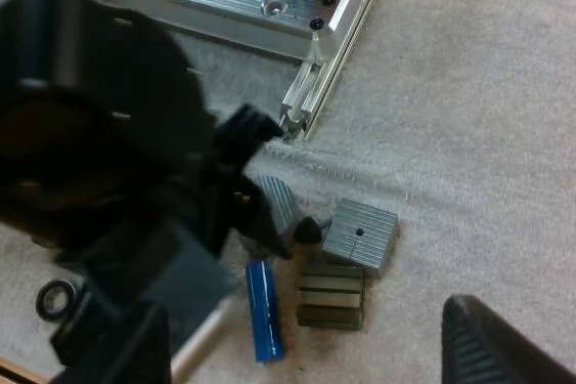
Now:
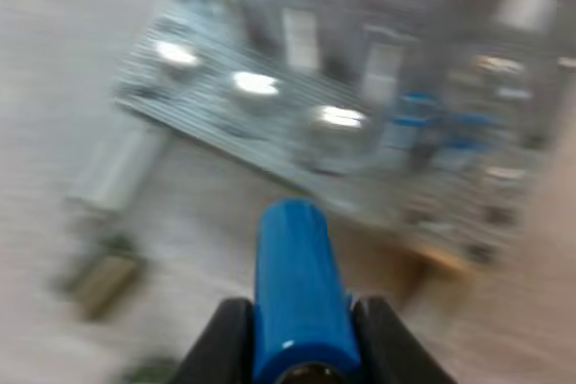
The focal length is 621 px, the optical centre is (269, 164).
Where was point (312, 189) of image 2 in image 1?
[190, 1]
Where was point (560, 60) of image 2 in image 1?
out of view
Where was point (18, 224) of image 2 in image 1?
out of view
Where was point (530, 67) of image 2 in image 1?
out of view
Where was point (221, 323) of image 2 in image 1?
on the gripper
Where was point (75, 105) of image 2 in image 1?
hidden
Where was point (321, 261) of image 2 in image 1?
on the gripper
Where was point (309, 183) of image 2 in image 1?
out of view
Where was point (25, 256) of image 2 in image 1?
out of view
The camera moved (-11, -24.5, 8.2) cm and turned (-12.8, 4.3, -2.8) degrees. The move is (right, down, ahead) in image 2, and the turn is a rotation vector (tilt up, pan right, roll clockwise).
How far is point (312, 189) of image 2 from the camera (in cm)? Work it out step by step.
Same point in image 1: (190, 1)
Lens distortion: small
Without the rotation = (190, 1) rotated by (12.8, -4.3, 2.8) degrees = (145, -168)
Disparity in y = -168 - 189 = -357 px
Pixels from centre = -168 - 164 = -332 px
Depth = (focal length * move down - pixels from centre * move ahead) / disparity = (621 * (-24.5) - (-332) * 8.2) / (-357) = (-15214.5 - (-2722.4)) / (-357) = -12492.1 / (-357) = 35.0 cm
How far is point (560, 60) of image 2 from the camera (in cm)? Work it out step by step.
Same point in image 1: out of view, so can't triangulate
Depth by eye: about 35.2 cm
